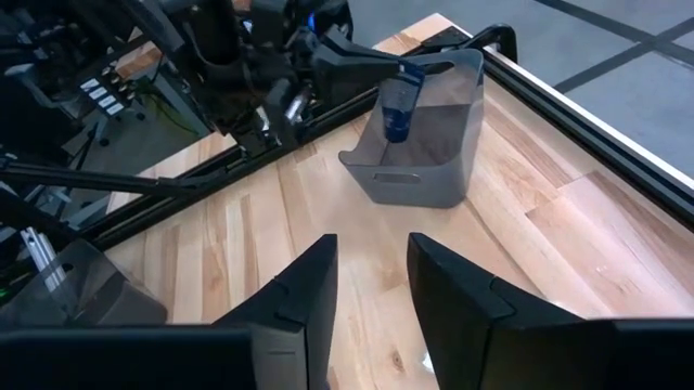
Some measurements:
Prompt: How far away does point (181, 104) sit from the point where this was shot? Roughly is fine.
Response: 62 inches

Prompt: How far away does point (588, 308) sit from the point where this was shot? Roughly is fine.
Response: 12 inches

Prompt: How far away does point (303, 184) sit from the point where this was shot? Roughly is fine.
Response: 21 inches

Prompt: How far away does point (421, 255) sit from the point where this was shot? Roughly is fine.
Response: 4 inches

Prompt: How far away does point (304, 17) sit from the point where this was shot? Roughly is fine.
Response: 13 inches

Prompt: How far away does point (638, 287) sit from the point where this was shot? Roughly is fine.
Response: 11 inches

